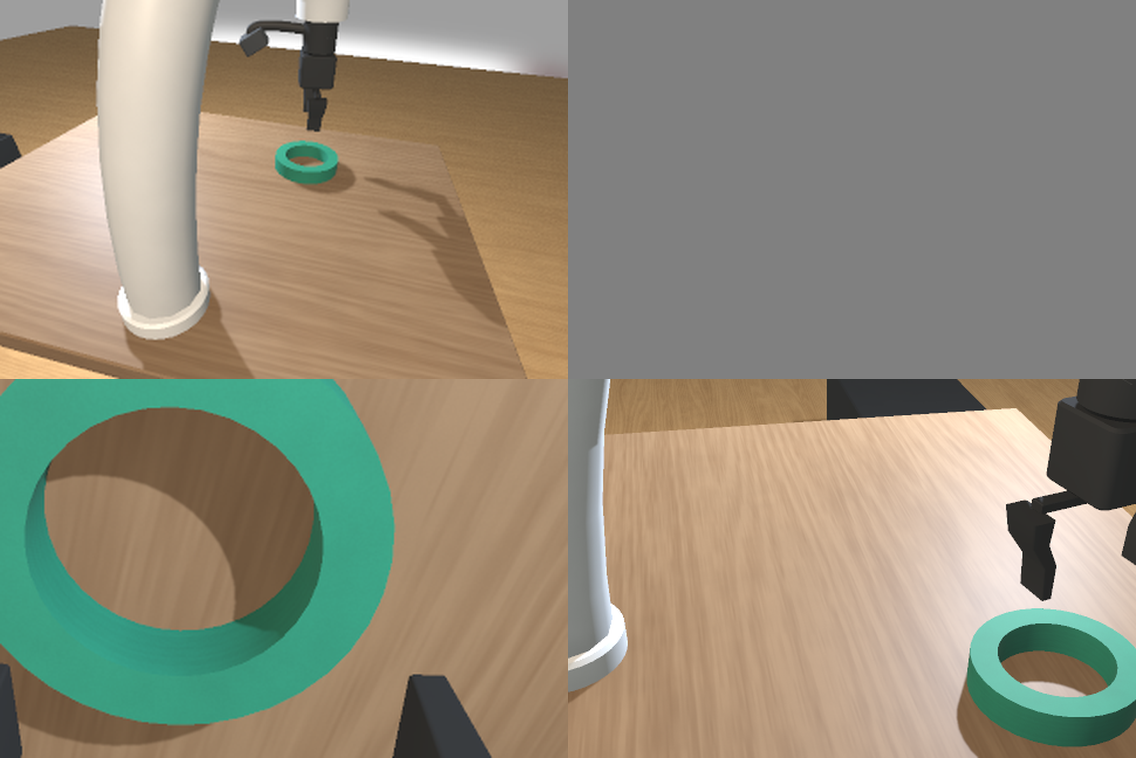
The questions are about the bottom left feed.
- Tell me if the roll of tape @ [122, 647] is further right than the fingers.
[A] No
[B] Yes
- [A] No
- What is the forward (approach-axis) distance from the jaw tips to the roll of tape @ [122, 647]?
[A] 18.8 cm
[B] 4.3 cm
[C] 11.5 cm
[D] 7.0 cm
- [D] 7.0 cm
